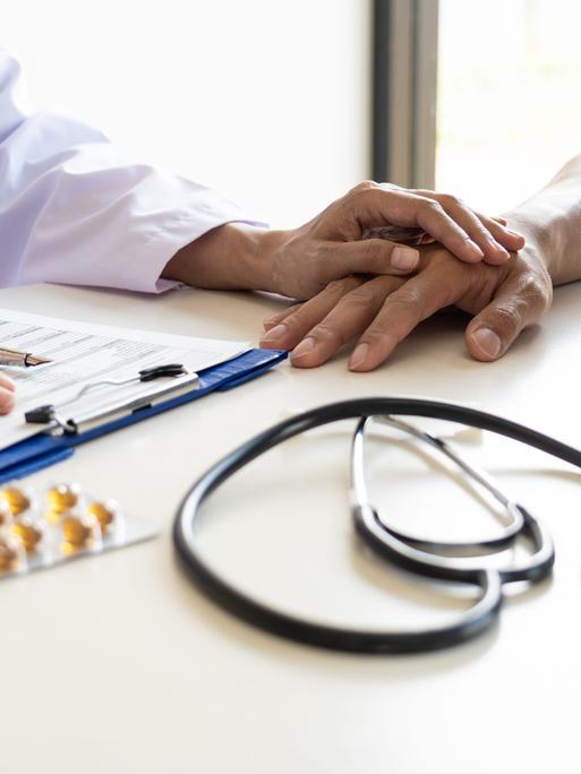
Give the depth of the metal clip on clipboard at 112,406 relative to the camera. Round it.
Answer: 98 cm
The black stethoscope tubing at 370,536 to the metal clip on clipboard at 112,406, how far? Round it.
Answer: 23 cm
